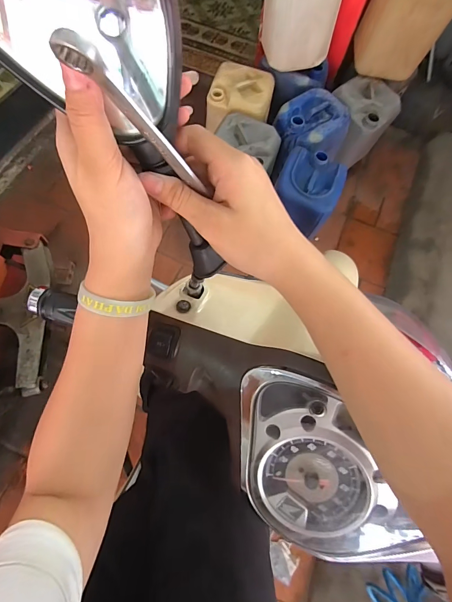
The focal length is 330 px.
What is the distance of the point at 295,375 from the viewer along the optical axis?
280mm

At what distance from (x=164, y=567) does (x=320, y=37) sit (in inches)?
67.69

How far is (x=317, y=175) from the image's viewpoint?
4.161 ft

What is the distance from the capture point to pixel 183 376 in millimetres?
317

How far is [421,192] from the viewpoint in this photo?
1.796 m

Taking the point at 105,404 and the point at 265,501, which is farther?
the point at 265,501

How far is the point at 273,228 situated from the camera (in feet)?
0.657

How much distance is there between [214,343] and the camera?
30.3cm

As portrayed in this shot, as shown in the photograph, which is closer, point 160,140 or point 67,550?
point 160,140

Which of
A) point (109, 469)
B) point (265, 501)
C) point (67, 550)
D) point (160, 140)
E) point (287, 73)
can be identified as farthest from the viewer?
point (287, 73)

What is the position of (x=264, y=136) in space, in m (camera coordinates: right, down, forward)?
(0.152, -0.660, 1.295)

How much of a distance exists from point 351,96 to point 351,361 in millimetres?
1653

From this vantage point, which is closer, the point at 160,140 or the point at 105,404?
the point at 160,140

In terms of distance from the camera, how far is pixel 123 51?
0.564 ft

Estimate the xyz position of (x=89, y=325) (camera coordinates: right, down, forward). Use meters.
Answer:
(-0.096, 0.017, 0.233)

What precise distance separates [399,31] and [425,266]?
100.7cm

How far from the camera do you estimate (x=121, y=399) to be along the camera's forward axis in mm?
264

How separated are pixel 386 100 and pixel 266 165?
0.682 m

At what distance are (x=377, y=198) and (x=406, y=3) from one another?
797 mm

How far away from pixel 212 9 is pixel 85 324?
9.246 feet

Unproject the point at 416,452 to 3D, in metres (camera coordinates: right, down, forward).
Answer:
(0.112, 0.088, 0.206)

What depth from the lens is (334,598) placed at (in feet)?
3.675

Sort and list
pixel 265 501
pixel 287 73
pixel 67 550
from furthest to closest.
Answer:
1. pixel 287 73
2. pixel 265 501
3. pixel 67 550
